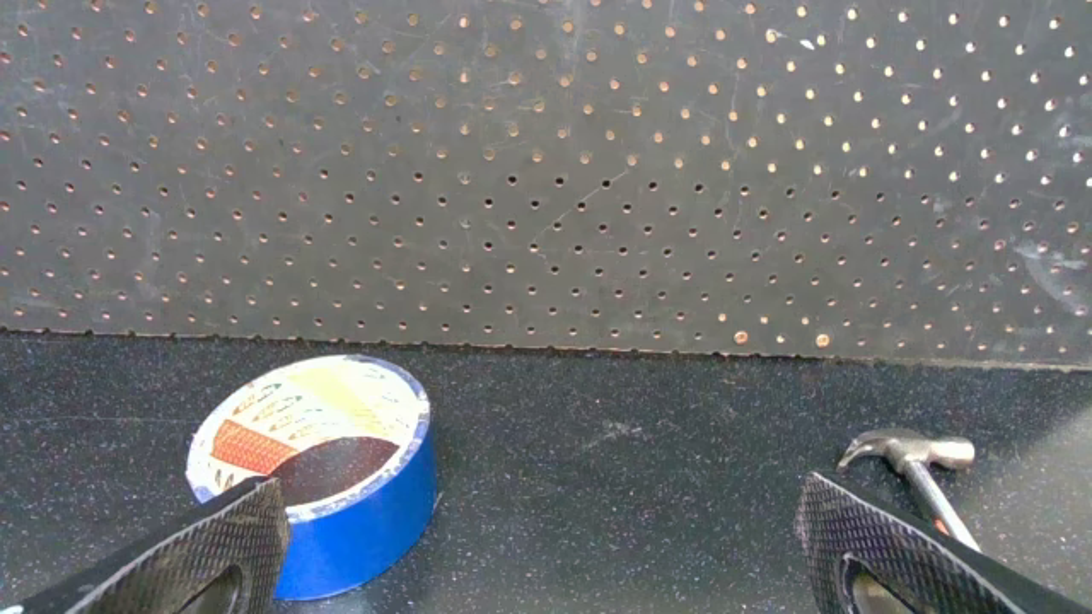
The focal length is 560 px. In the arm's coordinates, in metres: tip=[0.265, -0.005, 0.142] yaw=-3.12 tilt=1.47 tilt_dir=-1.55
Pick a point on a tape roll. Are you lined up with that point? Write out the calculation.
Tape roll: pixel (319, 425)
Where the gripper would land if it went straight down: below the picture
Gap right in the picture ≈ -0.104 m
Gap up in the picture ≈ 0.125 m
Picture right, in the arm's axes = (cos(yaw), sin(yaw)) = (cos(-3.12), sin(-3.12)) = (-1.000, -0.022)
Picture up, in the arm's axes = (-sin(yaw), cos(yaw)) = (0.022, -1.000)
Move = gap right × picture right + gap up × picture up = -0.104 × (-1.000, -0.022) + 0.125 × (0.022, -1.000) = (0.107, -0.123) m
New position = tip + move = (0.265, -0.005) + (0.107, -0.123) = (0.372, -0.128) m
Length of the move = √(0.107² + (-0.123)²) = 0.163 m
Lined up (within 0.02 m)? 0.163 ≥ 0.02, so no
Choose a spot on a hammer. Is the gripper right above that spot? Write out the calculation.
Hammer: pixel (905, 446)
Where the gripper would land if it went straight down: below the picture
Gap right in the picture ≈ 0.181 m
Gap up in the picture ≈ 0.127 m
Picture right, in the arm's axes = (cos(yaw), sin(yaw)) = (cos(-3.12), sin(-3.12)) = (-1.000, -0.022)
Picture up, in the arm's axes = (-sin(yaw), cos(yaw)) = (0.022, -1.000)
Move = gap right × picture right + gap up × picture up = 0.181 × (-1.000, -0.022) + 0.127 × (0.022, -1.000) = (-0.178, -0.131) m
New position = tip + move = (0.265, -0.005) + (-0.178, -0.131) = (0.087, -0.136) m
Length of the move = √((-0.178)² + (-0.131)²) = 0.221 m
Lined up (within 0.02 m)? 0.221 ≥ 0.02, so no
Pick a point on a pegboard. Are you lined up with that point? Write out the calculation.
Pegboard: pixel (734, 178)
Where the gripper would land if it went straight down: below the picture
Gap right in the picture ≈ 0.101 m
Gap up in the picture ≈ 0.228 m
Picture right, in the arm's axes = (cos(yaw), sin(yaw)) = (cos(-3.12), sin(-3.12)) = (-1.000, -0.022)
Picture up, in the arm's axes = (-sin(yaw), cos(yaw)) = (0.022, -1.000)
Move = gap right × picture right + gap up × picture up = 0.101 × (-1.000, -0.022) + 0.228 × (0.022, -1.000) = (-0.096, -0.230) m
New position = tip + move = (0.265, -0.005) + (-0.096, -0.230) = (0.169, -0.235) m
Length of the move = √((-0.096)² + (-0.230)²) = 0.249 m
Lined up (within 0.02 m)? 0.249 ≥ 0.02, so no
